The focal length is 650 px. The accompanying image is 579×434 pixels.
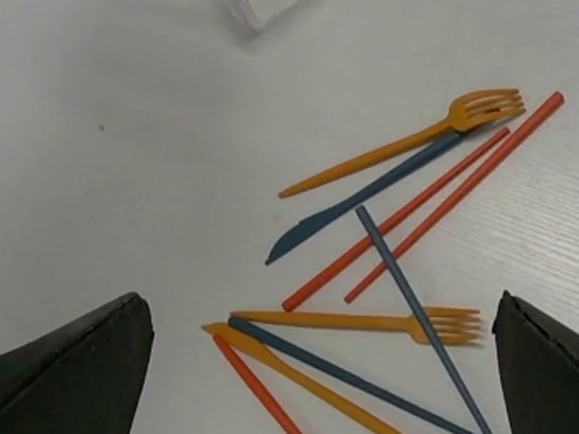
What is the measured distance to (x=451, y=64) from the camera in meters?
0.43

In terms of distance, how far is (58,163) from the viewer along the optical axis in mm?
584

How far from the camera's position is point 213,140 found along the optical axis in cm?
51.0

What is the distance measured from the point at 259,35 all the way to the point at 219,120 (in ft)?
0.25

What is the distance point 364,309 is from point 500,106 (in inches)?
6.18

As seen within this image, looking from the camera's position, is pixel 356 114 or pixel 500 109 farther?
pixel 356 114

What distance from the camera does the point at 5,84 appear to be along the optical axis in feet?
2.13

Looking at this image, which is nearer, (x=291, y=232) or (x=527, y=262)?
(x=527, y=262)

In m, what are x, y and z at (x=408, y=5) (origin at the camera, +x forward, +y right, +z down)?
(0.461, 0.086, -0.152)

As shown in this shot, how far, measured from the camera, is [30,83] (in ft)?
2.07

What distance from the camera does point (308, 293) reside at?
432 mm

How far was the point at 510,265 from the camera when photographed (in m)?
0.38

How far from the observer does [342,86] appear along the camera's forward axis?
18.43 inches

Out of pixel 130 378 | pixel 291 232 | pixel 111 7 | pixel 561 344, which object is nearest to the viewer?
pixel 561 344

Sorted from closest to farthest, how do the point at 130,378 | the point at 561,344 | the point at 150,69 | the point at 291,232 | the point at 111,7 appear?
the point at 561,344 → the point at 130,378 → the point at 291,232 → the point at 150,69 → the point at 111,7

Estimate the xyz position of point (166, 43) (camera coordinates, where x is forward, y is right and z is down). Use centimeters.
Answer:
(56.3, -10.3, -14.7)

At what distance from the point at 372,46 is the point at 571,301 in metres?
0.23

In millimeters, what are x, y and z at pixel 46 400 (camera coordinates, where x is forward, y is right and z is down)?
(101, -37, 28)

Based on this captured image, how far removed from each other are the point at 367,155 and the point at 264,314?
130 millimetres

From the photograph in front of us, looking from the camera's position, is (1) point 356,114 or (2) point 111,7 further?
(2) point 111,7

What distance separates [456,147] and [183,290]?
0.732ft

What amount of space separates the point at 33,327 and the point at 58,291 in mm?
37

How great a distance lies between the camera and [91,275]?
0.53 m
